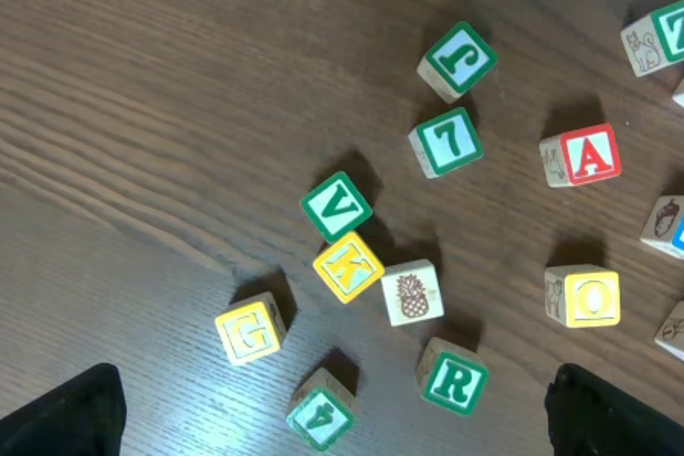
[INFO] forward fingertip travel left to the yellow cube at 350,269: 17cm.
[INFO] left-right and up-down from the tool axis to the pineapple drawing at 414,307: 5cm right; 9cm down.
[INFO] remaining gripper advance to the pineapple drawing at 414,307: 16cm.
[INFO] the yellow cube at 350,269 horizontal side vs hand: Right.
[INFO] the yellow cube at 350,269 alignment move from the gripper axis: 1cm right; 8cm down.
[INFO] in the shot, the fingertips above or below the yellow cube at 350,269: Below.
